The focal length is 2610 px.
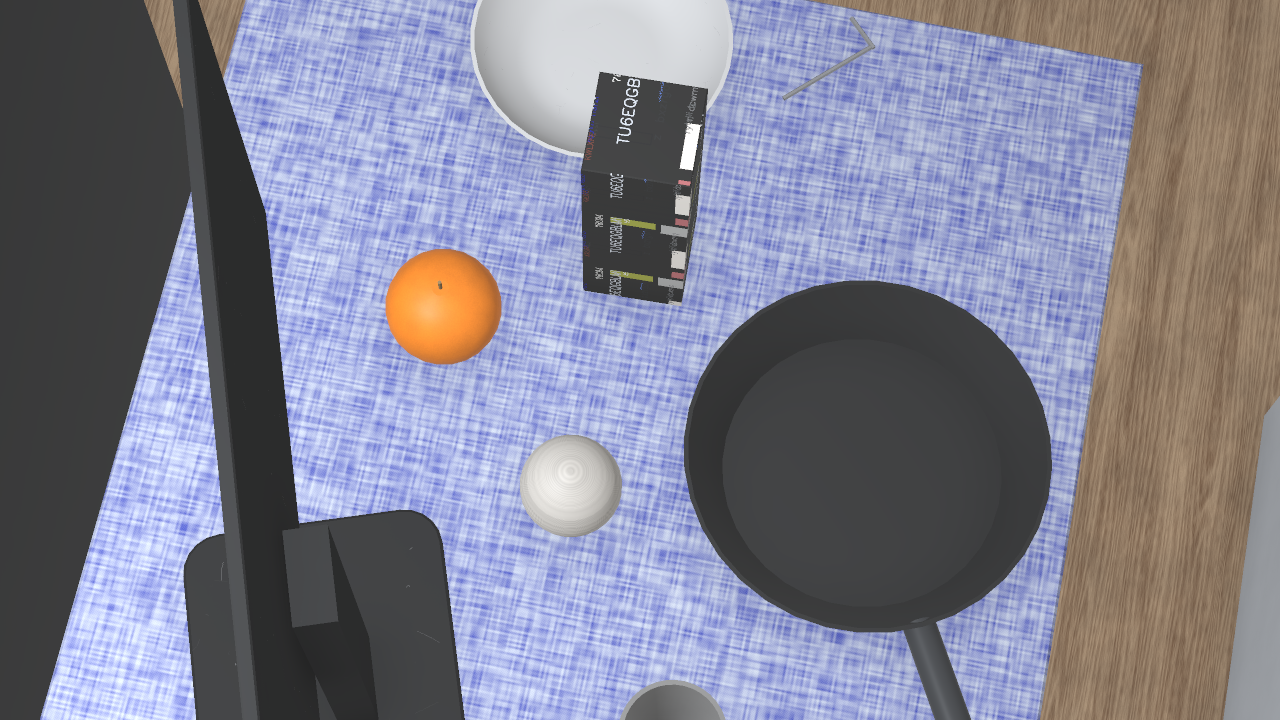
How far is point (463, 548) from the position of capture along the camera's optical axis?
5.647ft

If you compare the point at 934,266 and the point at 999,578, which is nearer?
the point at 999,578

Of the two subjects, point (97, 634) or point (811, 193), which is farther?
point (811, 193)

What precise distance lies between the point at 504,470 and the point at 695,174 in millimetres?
253

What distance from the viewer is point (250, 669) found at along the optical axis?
3.948ft

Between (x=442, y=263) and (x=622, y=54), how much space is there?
0.744ft

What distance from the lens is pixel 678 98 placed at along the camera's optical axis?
160.2cm

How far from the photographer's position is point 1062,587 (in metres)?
2.42

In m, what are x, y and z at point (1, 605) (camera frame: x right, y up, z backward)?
(-0.502, -0.193, -2.054)

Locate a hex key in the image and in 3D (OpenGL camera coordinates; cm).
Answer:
(838, 65), at (13.9, 20.7, -183.7)

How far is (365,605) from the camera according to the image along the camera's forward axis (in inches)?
66.83

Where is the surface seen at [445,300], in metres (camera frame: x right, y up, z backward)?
(-0.127, 0.039, -1.703)

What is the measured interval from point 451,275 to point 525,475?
0.14 m

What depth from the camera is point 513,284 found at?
1783 millimetres

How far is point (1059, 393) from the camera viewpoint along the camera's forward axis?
5.782 feet

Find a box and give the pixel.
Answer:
[641,187]

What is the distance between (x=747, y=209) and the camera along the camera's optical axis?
180.3 centimetres

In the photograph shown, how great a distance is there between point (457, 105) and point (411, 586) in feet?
1.14

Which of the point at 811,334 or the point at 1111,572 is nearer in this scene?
the point at 811,334
